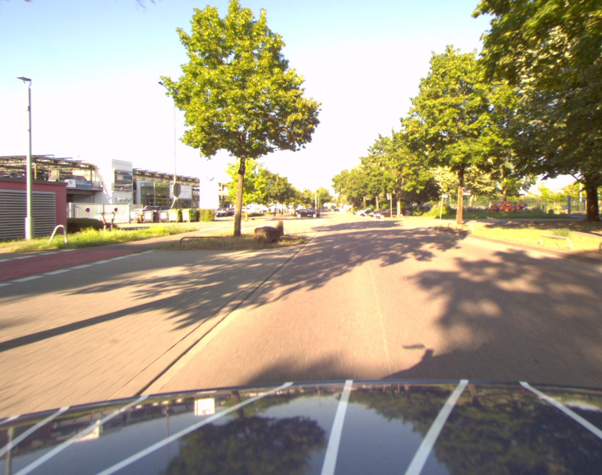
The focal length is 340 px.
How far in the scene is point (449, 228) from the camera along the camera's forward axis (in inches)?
823

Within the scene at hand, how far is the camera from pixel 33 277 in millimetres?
8843

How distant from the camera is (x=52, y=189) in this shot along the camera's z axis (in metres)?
20.1

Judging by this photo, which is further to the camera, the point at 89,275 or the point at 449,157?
the point at 449,157

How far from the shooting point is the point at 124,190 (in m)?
58.5

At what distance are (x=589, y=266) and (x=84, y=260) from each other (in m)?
14.1

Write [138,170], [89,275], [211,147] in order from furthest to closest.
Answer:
[138,170] > [211,147] > [89,275]

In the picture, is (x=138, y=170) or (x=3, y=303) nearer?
(x=3, y=303)

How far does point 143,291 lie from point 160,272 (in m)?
1.94

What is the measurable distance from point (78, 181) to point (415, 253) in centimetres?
5492

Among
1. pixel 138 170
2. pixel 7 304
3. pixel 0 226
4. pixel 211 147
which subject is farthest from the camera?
pixel 138 170

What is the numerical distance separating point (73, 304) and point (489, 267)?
9022 mm

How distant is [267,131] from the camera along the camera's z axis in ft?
53.2

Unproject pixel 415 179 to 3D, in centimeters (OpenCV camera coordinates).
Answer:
(1442, -718, 4023)

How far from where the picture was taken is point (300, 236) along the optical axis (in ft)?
65.1

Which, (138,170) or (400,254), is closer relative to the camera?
(400,254)

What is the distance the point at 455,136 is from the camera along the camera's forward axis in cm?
2139

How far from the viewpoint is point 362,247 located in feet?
44.6

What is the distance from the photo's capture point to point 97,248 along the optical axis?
46.1 feet

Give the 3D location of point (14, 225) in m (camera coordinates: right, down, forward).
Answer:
(-13.31, -0.67, 18.30)

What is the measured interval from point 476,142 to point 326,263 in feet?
51.5

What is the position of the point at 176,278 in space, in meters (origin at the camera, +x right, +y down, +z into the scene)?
(-2.80, 0.92, 8.53)

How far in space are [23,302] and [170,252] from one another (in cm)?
615
